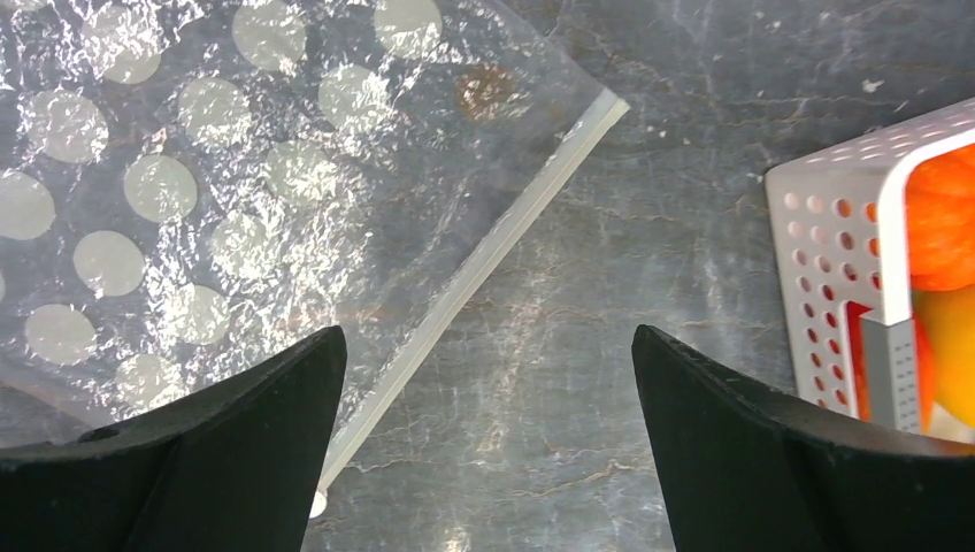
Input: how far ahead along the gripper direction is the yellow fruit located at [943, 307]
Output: 6.3 cm
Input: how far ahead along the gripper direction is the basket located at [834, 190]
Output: 7.8 cm
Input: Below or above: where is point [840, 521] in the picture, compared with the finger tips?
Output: below
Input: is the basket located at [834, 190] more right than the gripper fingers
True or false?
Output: true
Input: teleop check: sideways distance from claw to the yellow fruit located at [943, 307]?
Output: 22.6 cm right
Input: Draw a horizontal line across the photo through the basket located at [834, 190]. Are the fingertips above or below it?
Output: below
